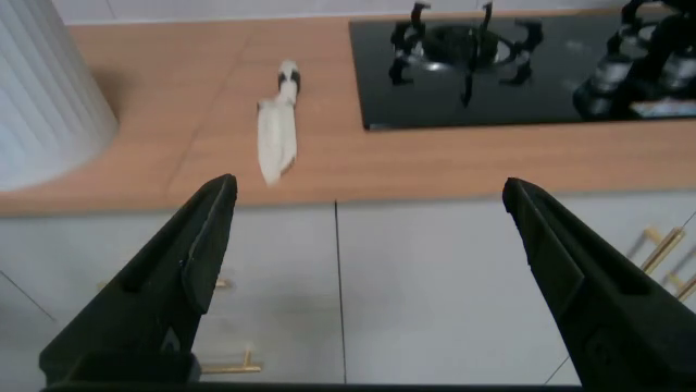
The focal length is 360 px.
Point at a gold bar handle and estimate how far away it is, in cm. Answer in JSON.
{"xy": [666, 246], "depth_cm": 41.4}
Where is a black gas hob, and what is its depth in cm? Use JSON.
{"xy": [492, 70], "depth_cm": 51.0}
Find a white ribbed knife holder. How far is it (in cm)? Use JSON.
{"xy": [59, 126], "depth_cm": 34.0}
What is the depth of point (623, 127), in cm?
40.8
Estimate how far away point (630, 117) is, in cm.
42.0
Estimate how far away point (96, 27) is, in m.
0.703
